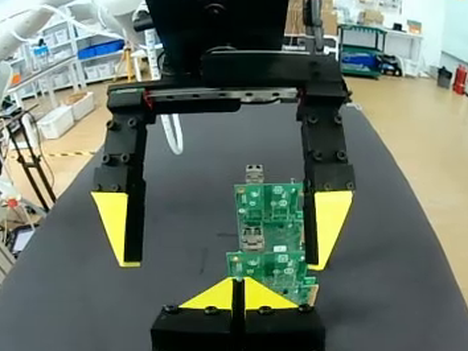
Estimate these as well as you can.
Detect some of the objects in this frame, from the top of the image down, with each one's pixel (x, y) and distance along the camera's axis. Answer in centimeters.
- cardboard box: [368, 17], 328.3 cm
- cardboard box: [329, 20], 286.8 cm
- white storage rack: [64, 41], 370.1 cm
- white plastic bin: [106, 69], 393.5 cm
- red fire extinguisher: [462, 73], 299.2 cm
- black trash can: [444, 75], 319.6 cm
- white plastic bin: [81, 104], 289.6 cm
- white plastic bin: [58, 120], 255.6 cm
- green circuit board: [246, 238], 18.5 cm

